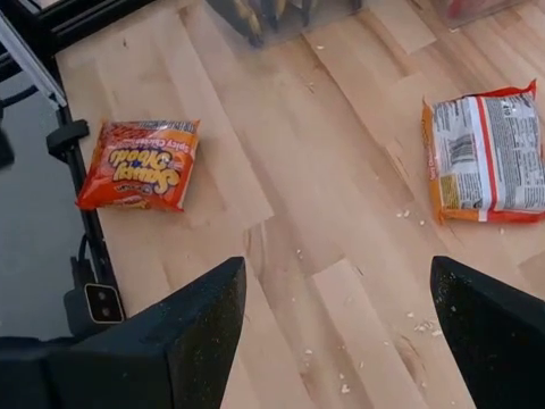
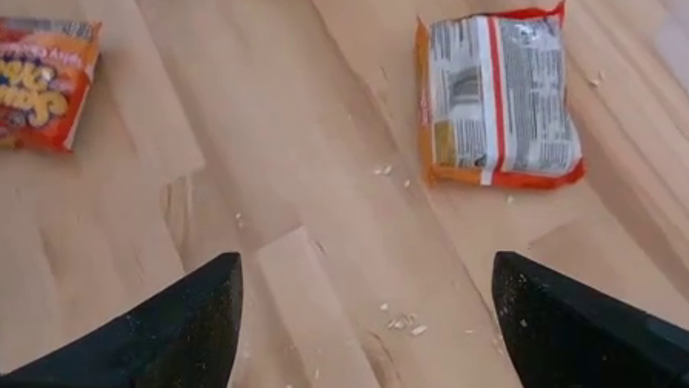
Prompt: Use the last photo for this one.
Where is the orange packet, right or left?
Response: right

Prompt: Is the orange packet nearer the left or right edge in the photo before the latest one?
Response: left

